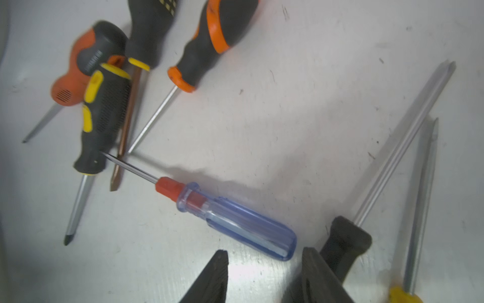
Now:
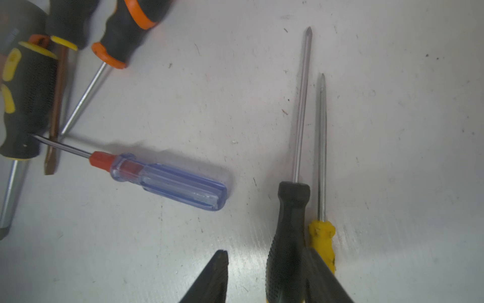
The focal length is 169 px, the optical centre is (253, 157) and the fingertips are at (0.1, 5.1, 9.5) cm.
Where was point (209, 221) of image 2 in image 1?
[269, 264]
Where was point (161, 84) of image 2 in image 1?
[230, 110]
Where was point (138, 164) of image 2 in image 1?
[203, 197]
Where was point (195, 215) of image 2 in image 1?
[255, 256]
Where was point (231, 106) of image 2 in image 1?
[306, 142]
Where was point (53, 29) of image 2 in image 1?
[132, 52]
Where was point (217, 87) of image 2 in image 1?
[291, 120]
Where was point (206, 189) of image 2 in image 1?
[276, 235]
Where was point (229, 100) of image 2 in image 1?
[304, 134]
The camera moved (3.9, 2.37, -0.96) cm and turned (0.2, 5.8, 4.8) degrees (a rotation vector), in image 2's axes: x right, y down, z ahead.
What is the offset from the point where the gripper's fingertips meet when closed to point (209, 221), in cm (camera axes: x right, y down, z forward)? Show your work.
Same point in image 1: (269, 264)
Lens distortion: small
Without the rotation = (269, 264) rotated by (-0.2, -5.8, -4.8) degrees = (261, 263)
Shift in x = 261 - 209 = 52 px
Pixels from centre = 261 - 253 = 8 px
Depth = (focal length * move right - pixels from centre * move ahead) / shift = (169 * 3.9 - 8 * (-0.96)) / 52 = (659.1 - (-7.68)) / 52 = 666.78 / 52 = 12.8 cm
Right of the camera: about -3.4 cm
Down from the camera: about 4.5 cm
From the fingertips = (right, down, depth) - fingertips = (-3.4, 4.5, 12.8) - (0.1, 5.1, 9.5) = (-3.5, -0.6, 3.3) cm
Between the fingers? no
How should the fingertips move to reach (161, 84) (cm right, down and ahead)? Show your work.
Same point in image 1: (230, 110)
Lens distortion: small
Without the rotation = (230, 110) rotated by (-0.2, -5.8, -4.8) degrees = (208, 113)
Shift in x = 208 - 161 = 47 px
Pixels from centre = 208 - 253 = -45 px
Depth = (focal length * move right - pixels from centre * move ahead) / shift = (169 * 3.9 - (-45) * (-0.96)) / 47 = (659.1 - 43.2) / 47 = 615.9 / 47 = 13.1 cm
Right of the camera: about -7.2 cm
Down from the camera: about -5.3 cm
From the fingertips = (right, down, depth) - fingertips = (-7.2, -5.3, 13.1) - (0.1, 5.1, 9.5) = (-7.3, -10.4, 3.6) cm
Between the fingers? no
